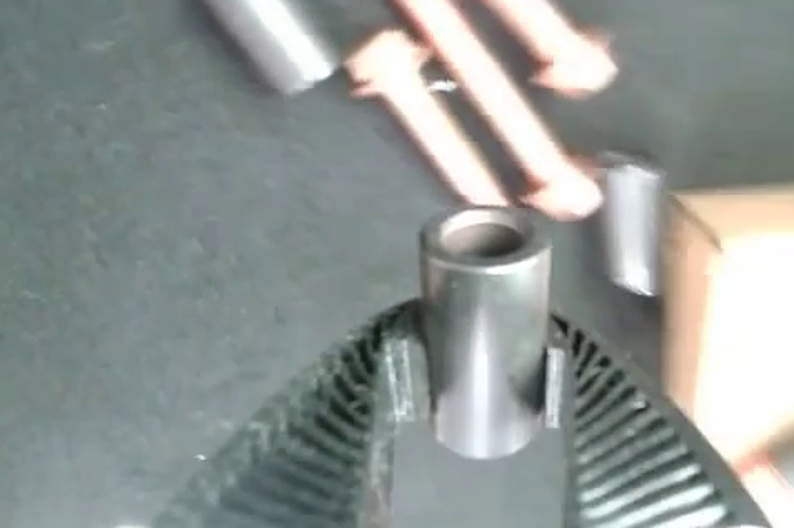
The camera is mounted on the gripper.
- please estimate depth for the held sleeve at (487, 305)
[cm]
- 10.9 centimetres.
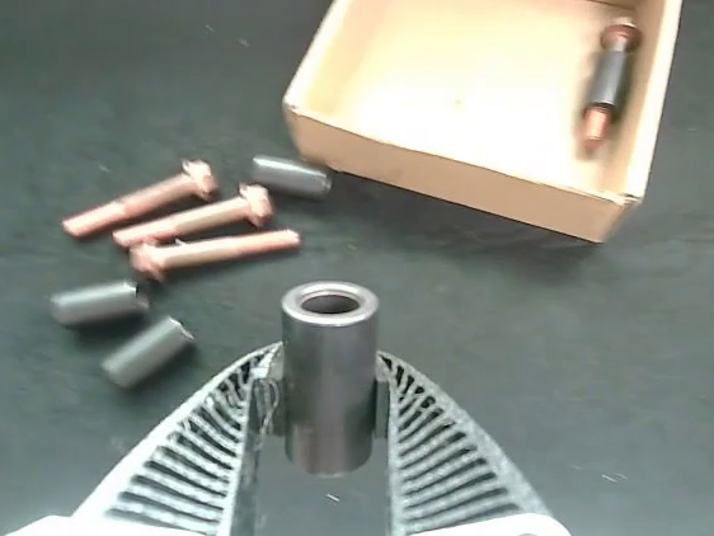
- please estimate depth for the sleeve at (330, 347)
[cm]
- 11.1 centimetres.
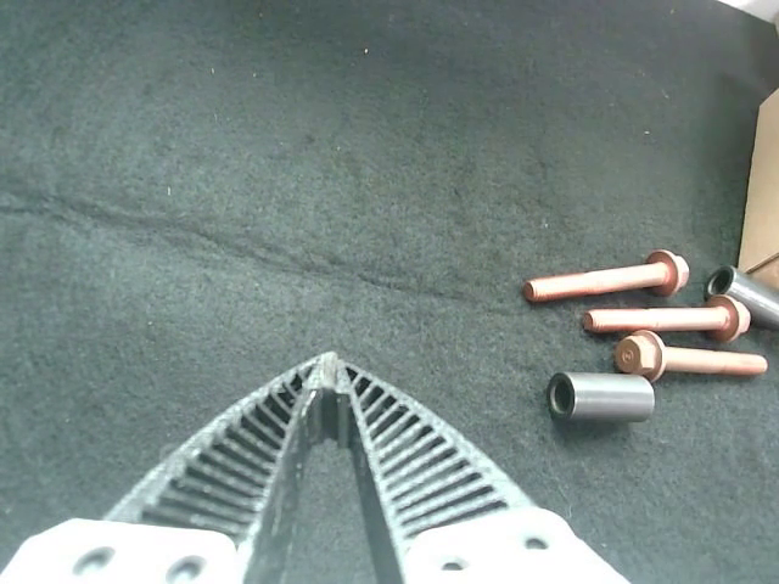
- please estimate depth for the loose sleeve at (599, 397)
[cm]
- 19.0 centimetres.
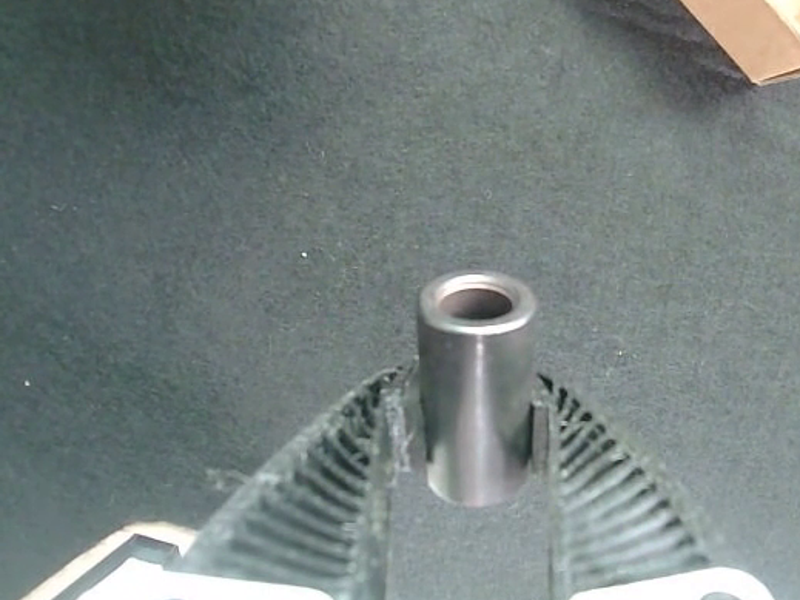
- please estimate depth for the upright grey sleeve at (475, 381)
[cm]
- 11.2 centimetres.
